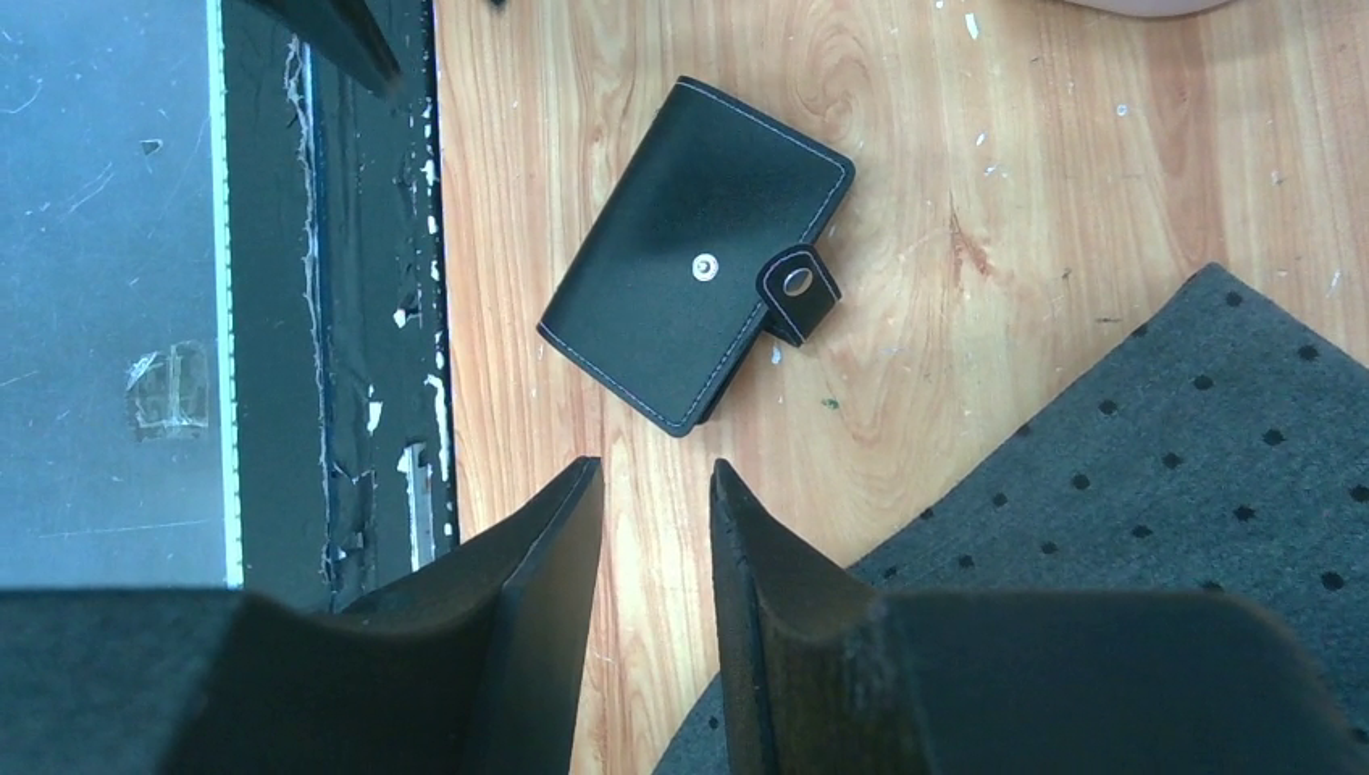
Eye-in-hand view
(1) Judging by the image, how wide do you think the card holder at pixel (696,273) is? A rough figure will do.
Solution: 0.08 metres
